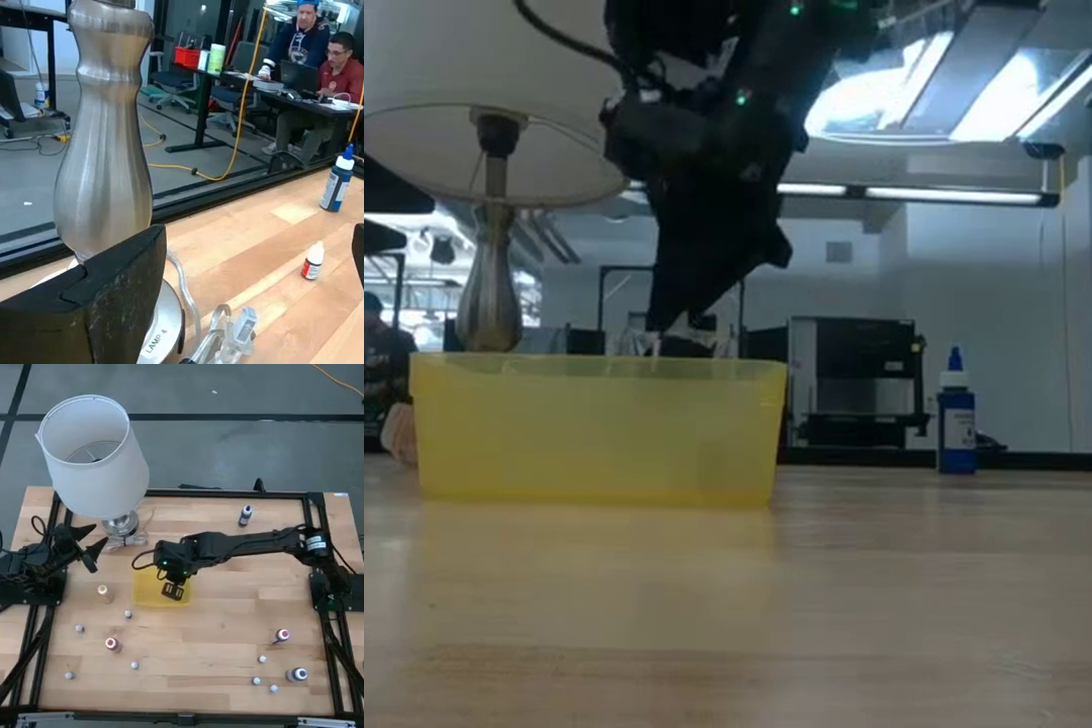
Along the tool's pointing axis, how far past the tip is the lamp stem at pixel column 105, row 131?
0.064 m.
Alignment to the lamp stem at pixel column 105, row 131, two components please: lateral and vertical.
Left: 0.072 m; up: 0.025 m.
